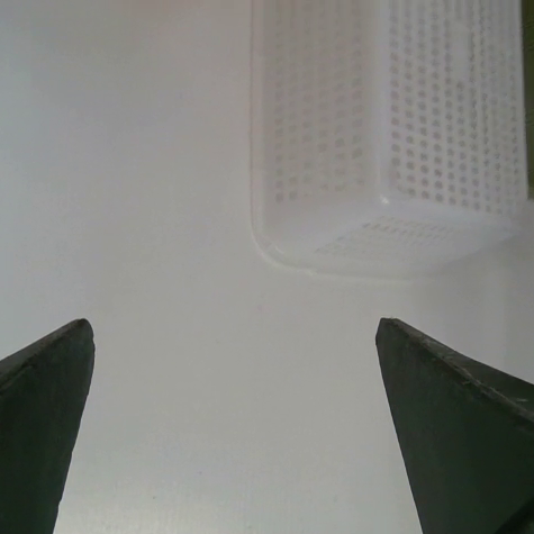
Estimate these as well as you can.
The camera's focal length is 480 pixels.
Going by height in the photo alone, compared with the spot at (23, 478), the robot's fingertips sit higher.
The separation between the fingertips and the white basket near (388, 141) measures 23.2 cm.
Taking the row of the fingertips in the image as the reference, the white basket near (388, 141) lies above it.
